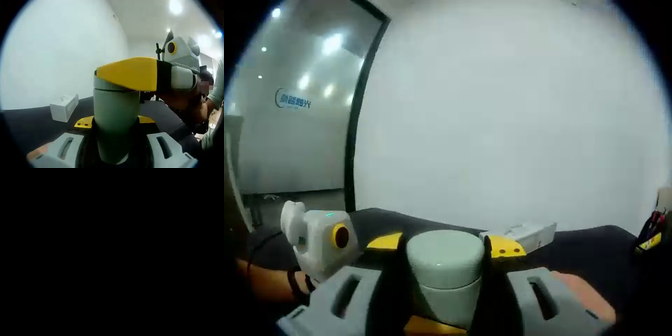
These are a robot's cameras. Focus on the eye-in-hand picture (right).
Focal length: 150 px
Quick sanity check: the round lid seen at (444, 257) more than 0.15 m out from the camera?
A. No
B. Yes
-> A. No
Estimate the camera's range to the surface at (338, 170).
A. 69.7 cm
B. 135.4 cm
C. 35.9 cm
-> A. 69.7 cm
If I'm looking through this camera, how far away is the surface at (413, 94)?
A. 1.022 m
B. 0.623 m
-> B. 0.623 m
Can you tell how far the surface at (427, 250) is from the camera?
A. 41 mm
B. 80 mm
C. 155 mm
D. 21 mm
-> B. 80 mm
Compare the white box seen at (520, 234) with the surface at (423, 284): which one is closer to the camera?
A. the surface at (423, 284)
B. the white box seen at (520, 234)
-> A. the surface at (423, 284)
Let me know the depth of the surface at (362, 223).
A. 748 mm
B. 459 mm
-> B. 459 mm
